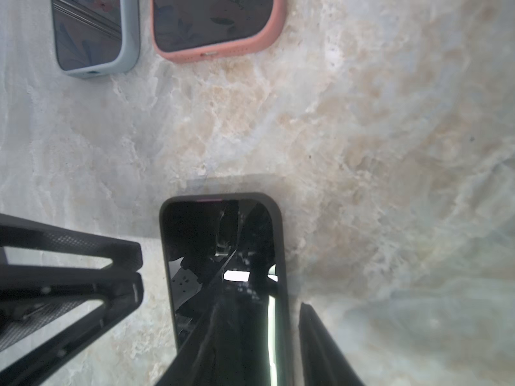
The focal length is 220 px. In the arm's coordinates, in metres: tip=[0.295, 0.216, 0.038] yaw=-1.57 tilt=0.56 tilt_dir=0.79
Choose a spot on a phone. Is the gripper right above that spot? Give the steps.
Phone: at (199, 30)
Spot straight below the gripper: (271, 295)
Offset right in the image ~ -0.034 m
Offset up in the image ~ 0.124 m
Image right, in the arm's axes = (cos(yaw), sin(yaw)) = (cos(-1.57), sin(-1.57)) = (0.001, -1.000)
Image up, in the arm's axes = (-sin(yaw), cos(yaw)) = (1.000, 0.001)
Move = offset right * image right + offset up * image up = -0.034 * (0.001, -1.000) + 0.124 * (1.000, 0.001) = (0.124, 0.034) m
Goal = tip + move = (0.295, 0.216) + (0.124, 0.034) = (0.419, 0.250) m
Distance to move = sqrt(0.124**2 + 0.034**2) = 0.129 m
Lined up (within 0.02 m)? 0.129 >= 0.02, so no
